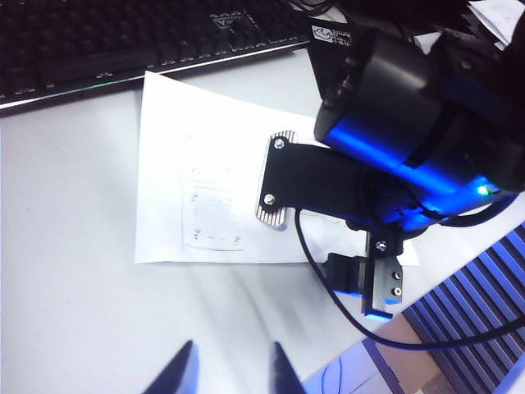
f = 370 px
1. Can you confirm the jaws are lined up with the sheet seen at column 198, row 172 to within 4 centimeters? Answer yes or no.
No.
2. How should the TCP move vertically in its camera image, up or down, to point straight at the keyboard seen at column 124, row 42?
Up.
3. Left or right: where is the keyboard seen at column 124, row 42 relative to the jaws?
Left.
4. For this image, determine the depth of the sheet seen at column 198, row 172.
36.5 centimeters.
